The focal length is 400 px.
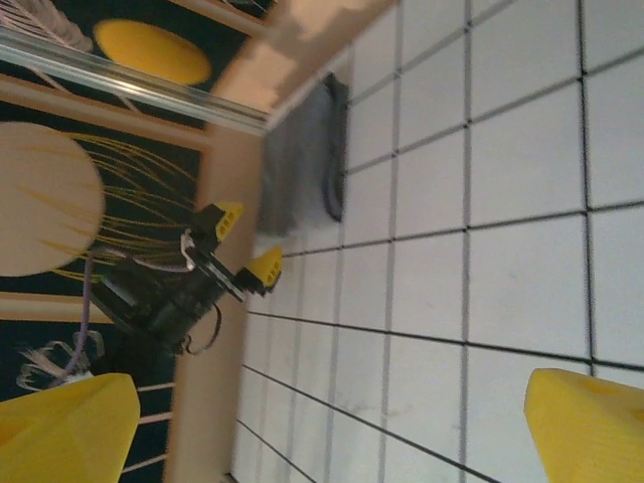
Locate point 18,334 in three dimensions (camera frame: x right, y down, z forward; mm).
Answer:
(-490, 143, 636)

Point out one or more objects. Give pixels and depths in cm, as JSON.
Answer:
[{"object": "grey shirt", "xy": [303, 162], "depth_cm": 58.1}]

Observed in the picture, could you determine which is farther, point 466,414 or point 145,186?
point 145,186

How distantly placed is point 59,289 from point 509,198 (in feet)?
2.294

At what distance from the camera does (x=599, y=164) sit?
0.266 metres

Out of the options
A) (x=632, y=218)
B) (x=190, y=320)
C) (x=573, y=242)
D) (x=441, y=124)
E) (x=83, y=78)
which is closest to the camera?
(x=632, y=218)

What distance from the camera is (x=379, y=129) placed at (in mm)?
483

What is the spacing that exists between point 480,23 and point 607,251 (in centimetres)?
24.4

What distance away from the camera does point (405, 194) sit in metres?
0.430

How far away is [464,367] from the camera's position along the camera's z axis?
334 millimetres

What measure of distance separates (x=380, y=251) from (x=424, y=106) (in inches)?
6.42

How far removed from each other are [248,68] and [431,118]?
40.8cm

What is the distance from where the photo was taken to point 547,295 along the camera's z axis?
282mm

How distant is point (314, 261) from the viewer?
0.577 metres

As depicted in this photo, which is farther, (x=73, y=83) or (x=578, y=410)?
(x=73, y=83)

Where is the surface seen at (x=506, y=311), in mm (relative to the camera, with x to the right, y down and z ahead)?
(144, 51, 308)

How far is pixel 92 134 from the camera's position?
712mm

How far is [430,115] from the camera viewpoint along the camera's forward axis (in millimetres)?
412
